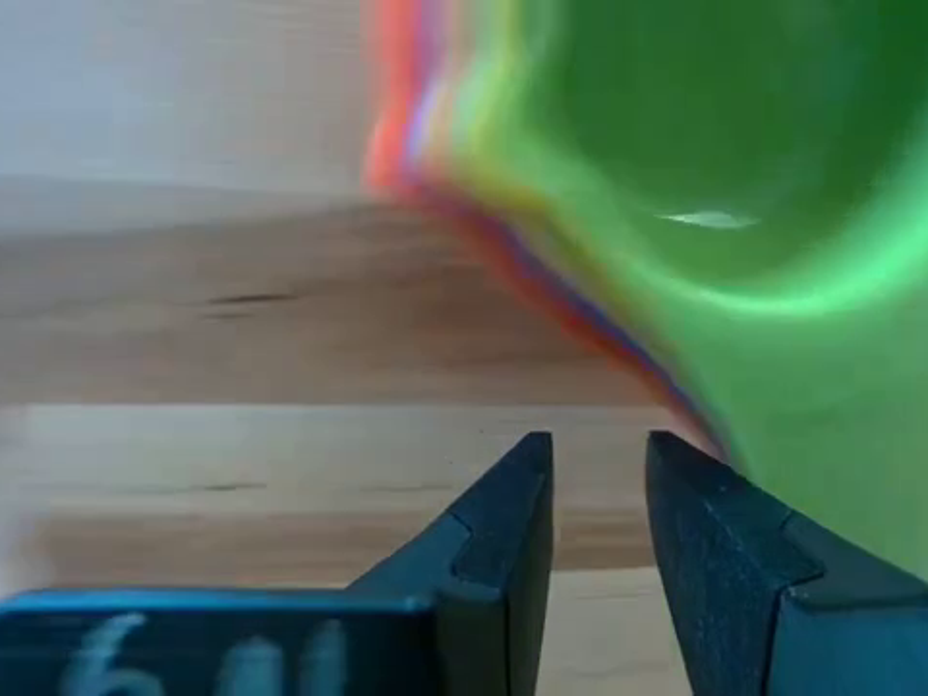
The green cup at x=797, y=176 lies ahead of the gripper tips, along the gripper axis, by 5.2 centimeters.
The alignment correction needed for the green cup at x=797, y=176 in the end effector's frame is 4.7 centimeters to the right and 4.5 centimeters up.
